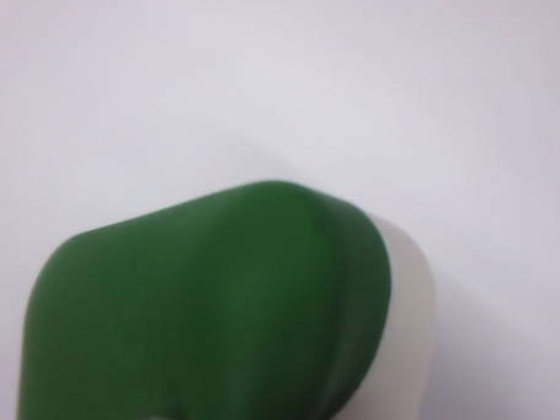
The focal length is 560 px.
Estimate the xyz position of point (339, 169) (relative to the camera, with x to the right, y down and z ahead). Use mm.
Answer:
(22, -15, 211)

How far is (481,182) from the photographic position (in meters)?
0.199

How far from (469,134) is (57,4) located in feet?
0.623

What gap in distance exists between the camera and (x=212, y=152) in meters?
0.224

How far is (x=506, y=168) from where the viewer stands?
0.198 metres

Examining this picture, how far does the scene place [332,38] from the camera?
223 mm

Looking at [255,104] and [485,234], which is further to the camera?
[255,104]

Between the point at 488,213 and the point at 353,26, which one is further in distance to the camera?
the point at 353,26

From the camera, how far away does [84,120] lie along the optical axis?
0.241 metres

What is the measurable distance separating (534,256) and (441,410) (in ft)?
0.201

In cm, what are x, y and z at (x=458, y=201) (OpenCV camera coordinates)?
(6.4, -0.3, 19.9)

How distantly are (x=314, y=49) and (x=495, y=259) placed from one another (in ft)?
0.347

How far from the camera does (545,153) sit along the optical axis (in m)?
0.196

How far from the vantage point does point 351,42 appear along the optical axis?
22.1 centimetres

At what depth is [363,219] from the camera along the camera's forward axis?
19.7 cm

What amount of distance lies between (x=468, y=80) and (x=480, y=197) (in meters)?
0.044

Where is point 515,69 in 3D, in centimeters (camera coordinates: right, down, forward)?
(8.5, -5.1, 20.4)

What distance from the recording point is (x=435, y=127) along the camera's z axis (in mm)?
206

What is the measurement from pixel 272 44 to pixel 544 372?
0.157 metres

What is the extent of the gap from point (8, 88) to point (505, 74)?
8.21 inches

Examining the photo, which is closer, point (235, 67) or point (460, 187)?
point (460, 187)
